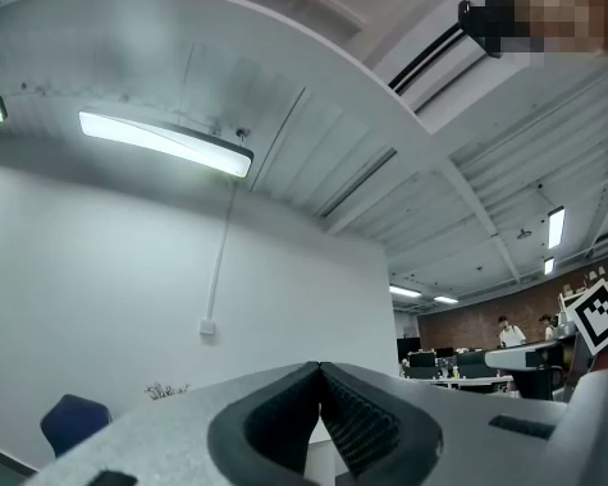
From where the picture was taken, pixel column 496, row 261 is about 2792 millimetres away.
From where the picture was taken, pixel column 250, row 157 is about 1127 millimetres away.
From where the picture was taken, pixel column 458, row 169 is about 1425 millimetres away.
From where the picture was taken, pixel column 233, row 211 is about 1666 millimetres away.
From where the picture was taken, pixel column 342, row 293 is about 1848 millimetres away.
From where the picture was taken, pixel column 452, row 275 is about 3481 millimetres away.
